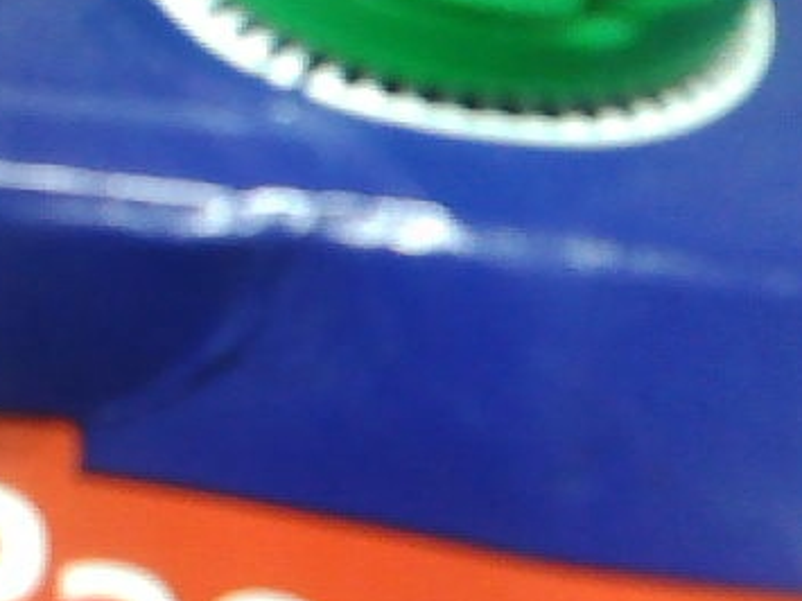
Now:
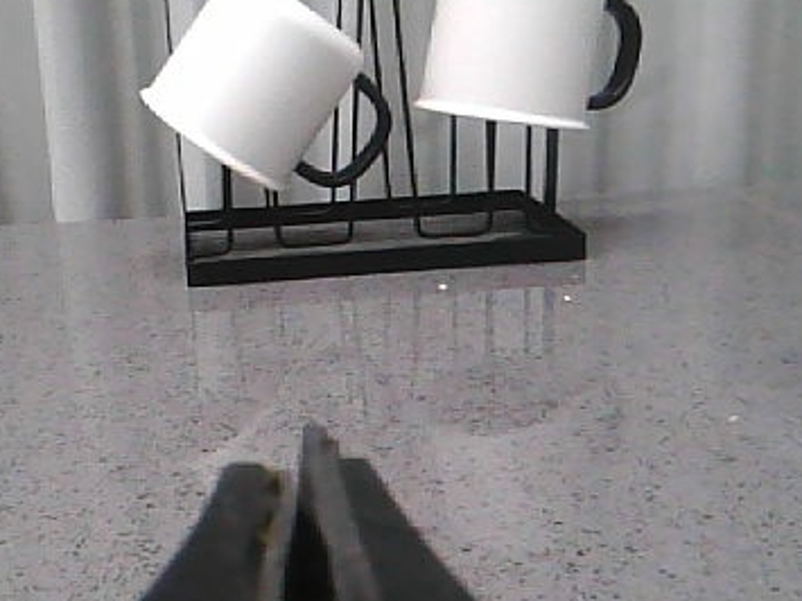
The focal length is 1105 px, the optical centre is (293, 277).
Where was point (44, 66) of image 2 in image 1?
out of view
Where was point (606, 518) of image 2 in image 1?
out of view
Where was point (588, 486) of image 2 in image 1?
out of view
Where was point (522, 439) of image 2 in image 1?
out of view
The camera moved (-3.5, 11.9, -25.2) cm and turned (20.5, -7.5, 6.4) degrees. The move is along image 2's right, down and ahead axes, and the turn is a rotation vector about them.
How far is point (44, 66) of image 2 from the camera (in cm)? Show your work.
In image 1: out of view, so can't triangulate
Depth by eye ~ 74.8 cm
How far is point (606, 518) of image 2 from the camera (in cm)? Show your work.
In image 1: out of view, so can't triangulate
Depth by eye ~ 34.7 cm
